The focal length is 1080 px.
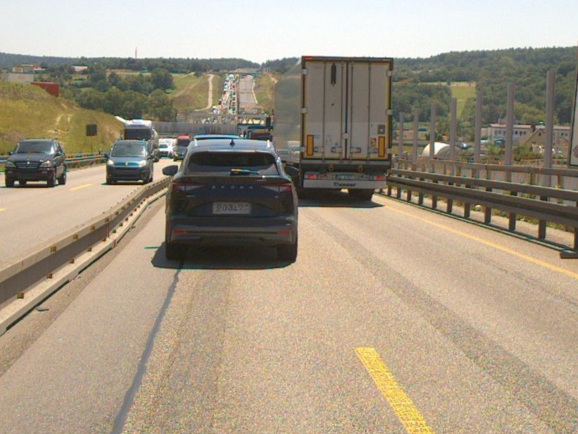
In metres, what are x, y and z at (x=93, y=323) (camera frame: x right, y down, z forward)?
(-1.70, 0.88, 9.43)

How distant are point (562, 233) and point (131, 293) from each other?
37.0ft

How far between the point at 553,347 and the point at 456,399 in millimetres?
2135

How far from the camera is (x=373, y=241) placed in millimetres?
18185

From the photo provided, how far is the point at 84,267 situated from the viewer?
43.3 feet

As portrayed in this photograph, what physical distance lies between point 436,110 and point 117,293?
45.1m

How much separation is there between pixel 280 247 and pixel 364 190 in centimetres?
1869

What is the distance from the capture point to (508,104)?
4007cm

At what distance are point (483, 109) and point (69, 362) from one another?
127 feet

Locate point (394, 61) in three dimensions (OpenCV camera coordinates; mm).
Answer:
(2964, -4136, 30191)

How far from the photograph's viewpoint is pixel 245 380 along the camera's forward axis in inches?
286

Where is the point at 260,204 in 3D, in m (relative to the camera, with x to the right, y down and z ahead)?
(-0.37, -0.15, 13.72)

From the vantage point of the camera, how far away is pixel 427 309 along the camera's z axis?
35.0 feet

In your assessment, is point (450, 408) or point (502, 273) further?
point (502, 273)

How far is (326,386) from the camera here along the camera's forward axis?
7092 millimetres

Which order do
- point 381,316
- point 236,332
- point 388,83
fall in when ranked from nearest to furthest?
1. point 236,332
2. point 381,316
3. point 388,83

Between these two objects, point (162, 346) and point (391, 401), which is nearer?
point (391, 401)

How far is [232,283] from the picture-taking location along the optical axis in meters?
12.3

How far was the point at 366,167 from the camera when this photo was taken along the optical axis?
30.4 m

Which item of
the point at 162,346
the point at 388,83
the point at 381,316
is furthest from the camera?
the point at 388,83

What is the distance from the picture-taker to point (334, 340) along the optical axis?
9120 millimetres

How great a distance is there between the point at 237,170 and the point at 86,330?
505 cm

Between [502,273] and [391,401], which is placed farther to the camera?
[502,273]
